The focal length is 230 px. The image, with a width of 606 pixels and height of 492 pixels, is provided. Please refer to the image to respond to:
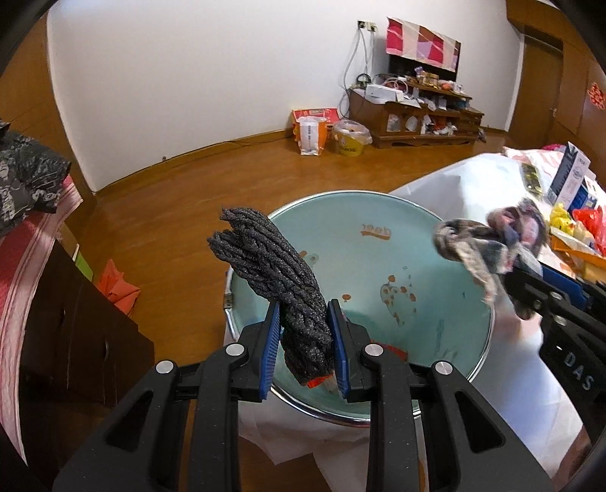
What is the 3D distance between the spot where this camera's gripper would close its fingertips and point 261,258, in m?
0.039

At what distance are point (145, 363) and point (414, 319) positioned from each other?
31.59 inches

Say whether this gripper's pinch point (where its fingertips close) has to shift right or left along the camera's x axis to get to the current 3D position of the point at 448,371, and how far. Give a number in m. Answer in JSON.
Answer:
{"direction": "right", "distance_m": 0.049}

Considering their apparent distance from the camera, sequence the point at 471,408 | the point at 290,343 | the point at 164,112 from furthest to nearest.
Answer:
1. the point at 164,112
2. the point at 290,343
3. the point at 471,408

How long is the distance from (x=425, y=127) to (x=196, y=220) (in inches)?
76.33

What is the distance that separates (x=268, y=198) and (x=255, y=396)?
125.9cm

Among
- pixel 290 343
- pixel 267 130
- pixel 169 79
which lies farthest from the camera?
pixel 267 130

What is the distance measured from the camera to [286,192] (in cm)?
130.1

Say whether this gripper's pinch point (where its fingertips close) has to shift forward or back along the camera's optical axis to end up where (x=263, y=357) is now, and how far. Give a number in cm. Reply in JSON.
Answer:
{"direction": "back", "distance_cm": 5.3}

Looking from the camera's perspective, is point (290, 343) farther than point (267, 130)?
No

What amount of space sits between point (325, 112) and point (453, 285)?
1.763 m

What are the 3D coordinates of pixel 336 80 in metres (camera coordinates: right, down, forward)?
(0.275, -1.396, 1.551)

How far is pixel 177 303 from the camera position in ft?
2.782

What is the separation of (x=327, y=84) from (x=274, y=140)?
2.172 ft

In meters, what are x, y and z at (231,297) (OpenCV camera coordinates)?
(-0.052, 0.035, 0.164)

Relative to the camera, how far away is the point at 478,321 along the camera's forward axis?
14.8 cm

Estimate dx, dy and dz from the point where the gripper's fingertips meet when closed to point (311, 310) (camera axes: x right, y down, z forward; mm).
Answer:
(5, -5, -19)

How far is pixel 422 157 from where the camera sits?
1587mm

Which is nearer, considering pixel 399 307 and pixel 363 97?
pixel 399 307

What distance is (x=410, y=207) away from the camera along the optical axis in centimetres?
23.2

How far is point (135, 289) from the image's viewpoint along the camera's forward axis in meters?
0.860

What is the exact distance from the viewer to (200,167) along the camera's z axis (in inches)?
62.20

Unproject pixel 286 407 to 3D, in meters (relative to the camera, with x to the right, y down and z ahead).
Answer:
(-0.024, 0.236, 0.292)

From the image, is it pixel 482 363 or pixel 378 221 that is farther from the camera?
pixel 378 221

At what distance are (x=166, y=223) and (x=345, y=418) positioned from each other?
4.464ft

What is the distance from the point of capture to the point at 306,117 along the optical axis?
4.916 ft

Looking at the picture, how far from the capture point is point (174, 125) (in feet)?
4.732
